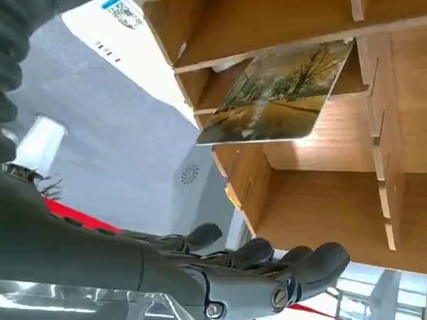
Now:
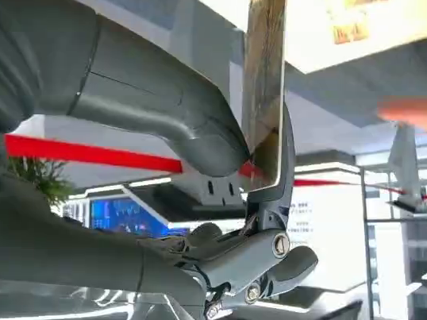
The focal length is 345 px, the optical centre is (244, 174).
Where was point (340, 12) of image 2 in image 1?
hidden
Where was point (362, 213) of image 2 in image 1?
out of view
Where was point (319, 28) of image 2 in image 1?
hidden
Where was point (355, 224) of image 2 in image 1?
out of view
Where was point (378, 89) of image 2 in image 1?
hidden
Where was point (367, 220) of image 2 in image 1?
out of view
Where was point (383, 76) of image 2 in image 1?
hidden
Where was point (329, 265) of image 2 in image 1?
out of view
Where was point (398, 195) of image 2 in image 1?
out of view
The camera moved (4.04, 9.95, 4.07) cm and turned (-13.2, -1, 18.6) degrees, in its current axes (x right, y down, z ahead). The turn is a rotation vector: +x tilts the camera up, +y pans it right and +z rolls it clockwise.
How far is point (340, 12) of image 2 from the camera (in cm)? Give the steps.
Match in image 1: hidden, so can't triangulate
Estimated depth ≈ 48.3 cm
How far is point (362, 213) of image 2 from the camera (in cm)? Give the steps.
Match in image 1: out of view, so can't triangulate
Estimated depth ≈ 505.1 cm
